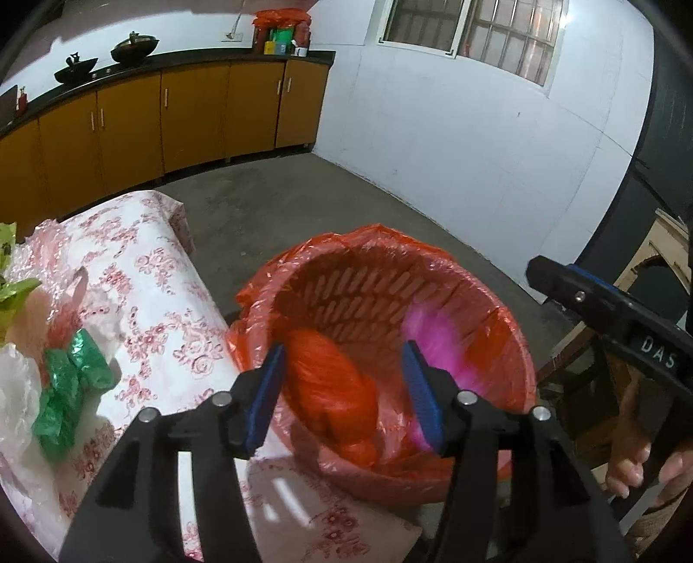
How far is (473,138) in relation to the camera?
1096mm

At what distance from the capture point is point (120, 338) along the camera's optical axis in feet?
0.51

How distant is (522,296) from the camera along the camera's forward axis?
1161 mm

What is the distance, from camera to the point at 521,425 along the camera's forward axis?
62mm

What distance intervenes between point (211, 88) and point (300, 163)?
85.8 centimetres

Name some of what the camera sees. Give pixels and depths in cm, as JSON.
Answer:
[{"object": "round basket", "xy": [433, 277], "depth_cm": 32.4}, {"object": "crumpled red bag", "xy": [334, 390], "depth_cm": 19.7}, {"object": "red-flowered cloth", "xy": [147, 277], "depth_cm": 20.5}]

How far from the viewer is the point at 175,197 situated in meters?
1.19

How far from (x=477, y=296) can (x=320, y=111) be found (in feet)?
6.40

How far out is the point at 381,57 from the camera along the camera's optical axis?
1184 millimetres

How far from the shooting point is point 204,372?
0.16 m

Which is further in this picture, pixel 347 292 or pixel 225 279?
pixel 225 279

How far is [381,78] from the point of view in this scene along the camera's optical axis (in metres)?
1.27

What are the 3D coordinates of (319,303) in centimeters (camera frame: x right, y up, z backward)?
(-3.0, -2.3, -31.1)

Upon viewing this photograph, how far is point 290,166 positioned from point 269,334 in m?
1.74

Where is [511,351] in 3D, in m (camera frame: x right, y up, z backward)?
(0.182, -0.075, -0.245)

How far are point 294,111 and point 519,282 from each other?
1.80 m

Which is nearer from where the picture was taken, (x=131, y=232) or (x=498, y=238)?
(x=131, y=232)

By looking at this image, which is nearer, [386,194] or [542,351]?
[542,351]
